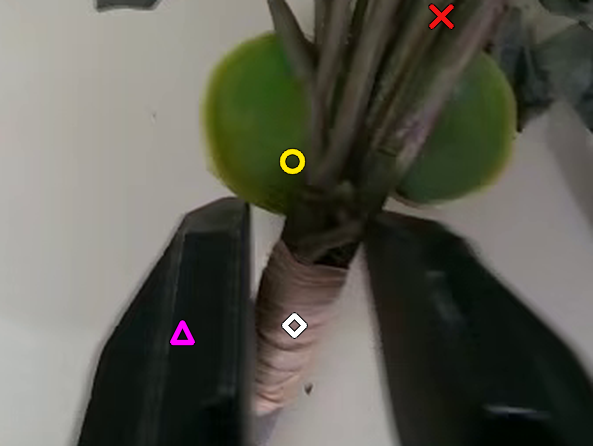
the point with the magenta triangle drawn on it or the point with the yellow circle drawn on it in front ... point with the magenta triangle drawn on it
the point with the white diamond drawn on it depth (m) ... 0.10
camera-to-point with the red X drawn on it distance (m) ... 0.09
